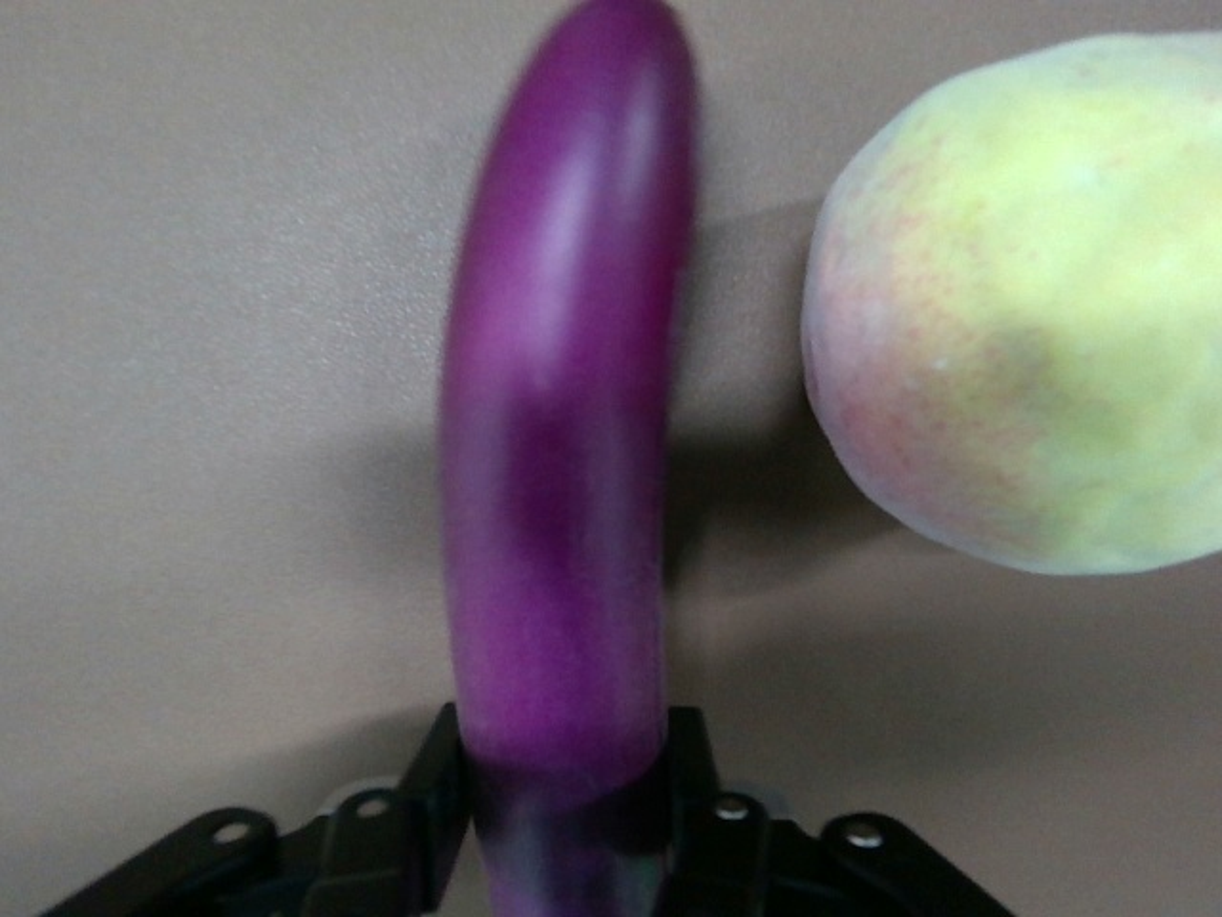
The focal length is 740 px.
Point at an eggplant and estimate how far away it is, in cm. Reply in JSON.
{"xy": [579, 220], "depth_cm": 10.3}
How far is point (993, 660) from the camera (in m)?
0.167
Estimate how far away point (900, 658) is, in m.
0.165
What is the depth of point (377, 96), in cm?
14.0
